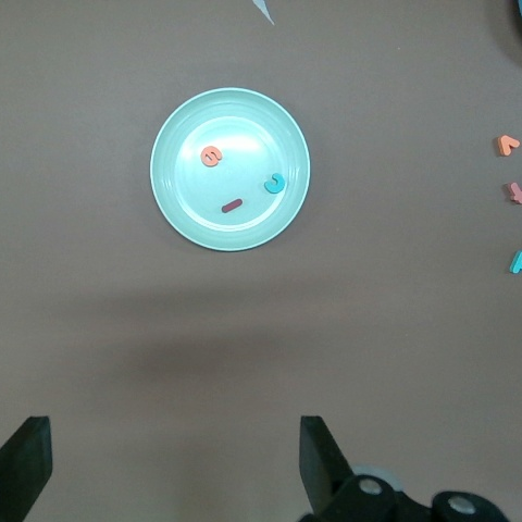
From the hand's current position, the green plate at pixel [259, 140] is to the right.
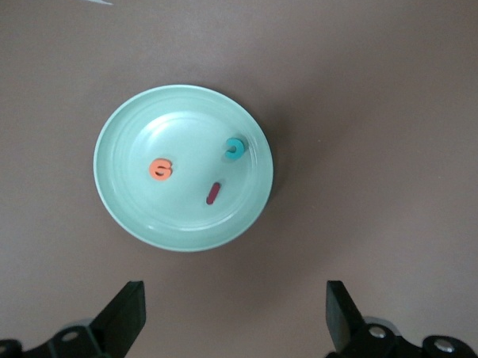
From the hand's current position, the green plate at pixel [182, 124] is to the left.
